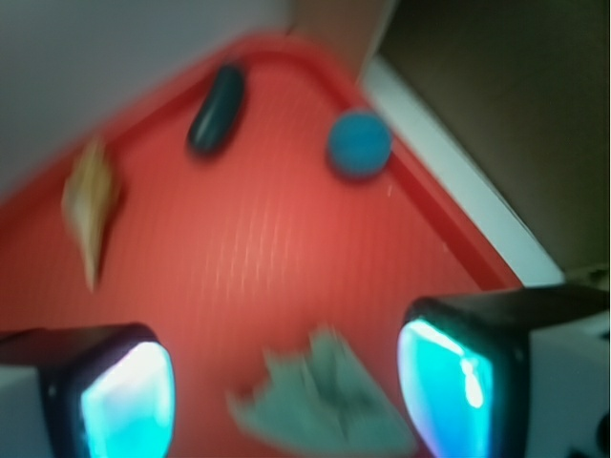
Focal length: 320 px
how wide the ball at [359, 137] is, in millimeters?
38 millimeters

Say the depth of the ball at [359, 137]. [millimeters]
185 millimeters

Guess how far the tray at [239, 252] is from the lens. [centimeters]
20.7 centimeters

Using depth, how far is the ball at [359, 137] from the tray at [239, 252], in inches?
4.1 inches

